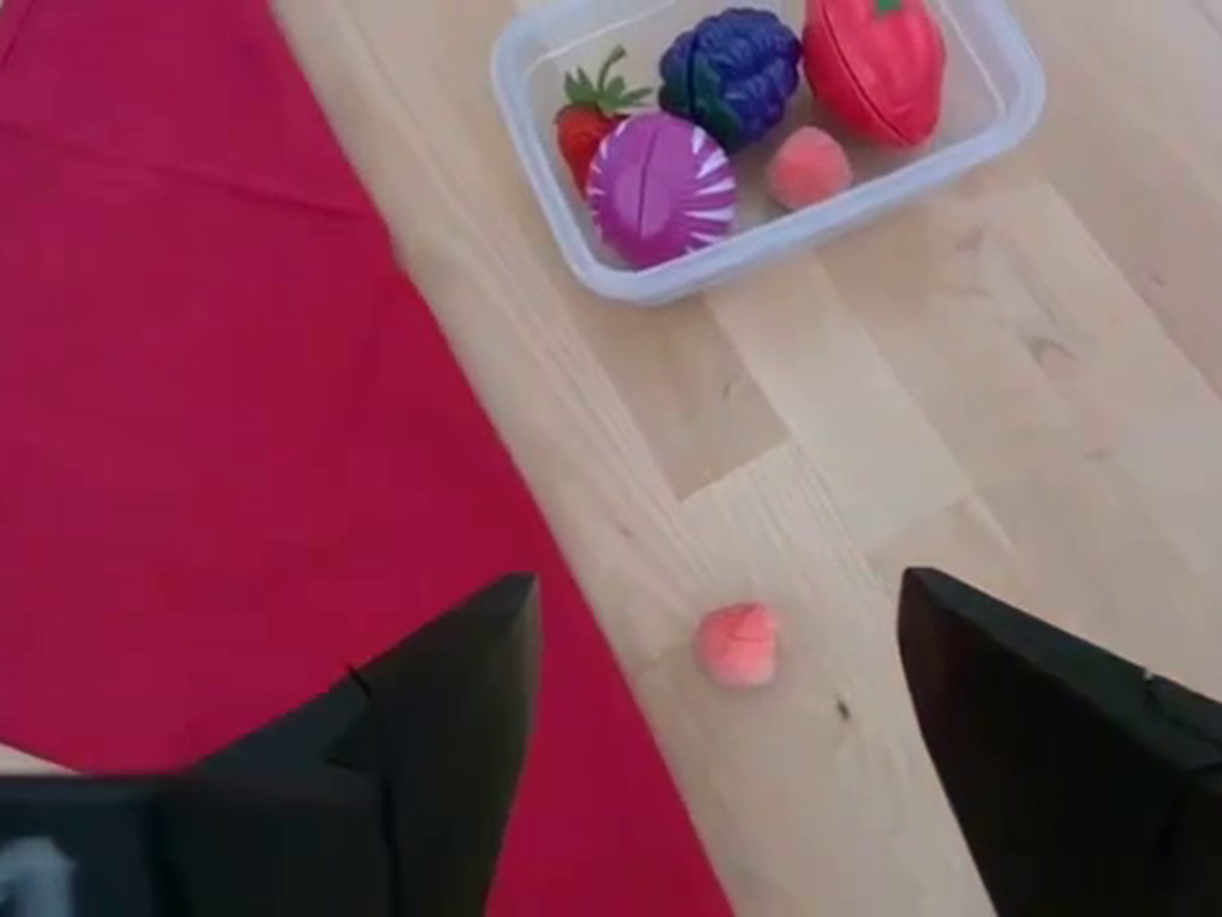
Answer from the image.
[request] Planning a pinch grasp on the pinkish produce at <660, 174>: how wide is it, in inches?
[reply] 2.0 inches.
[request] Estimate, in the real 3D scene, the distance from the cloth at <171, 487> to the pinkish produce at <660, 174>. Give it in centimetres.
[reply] 22.3 centimetres.
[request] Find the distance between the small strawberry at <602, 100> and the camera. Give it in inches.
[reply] 12.1 inches.
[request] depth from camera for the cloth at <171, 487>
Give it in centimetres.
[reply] 32.0 centimetres.
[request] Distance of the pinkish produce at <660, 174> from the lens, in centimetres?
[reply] 28.5 centimetres.
